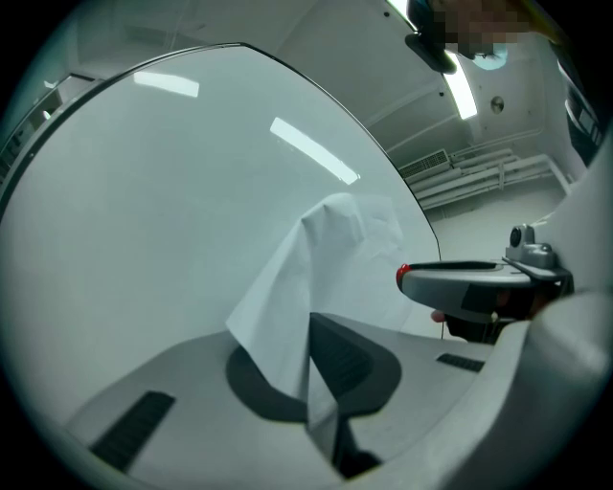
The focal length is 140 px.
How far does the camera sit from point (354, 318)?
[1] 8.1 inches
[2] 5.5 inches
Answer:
2
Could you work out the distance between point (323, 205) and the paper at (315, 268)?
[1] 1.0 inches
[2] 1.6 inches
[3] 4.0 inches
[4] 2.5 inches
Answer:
4
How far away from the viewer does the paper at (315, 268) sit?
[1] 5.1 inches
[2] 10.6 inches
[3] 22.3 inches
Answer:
1
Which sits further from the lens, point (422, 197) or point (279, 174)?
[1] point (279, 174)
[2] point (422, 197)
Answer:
2
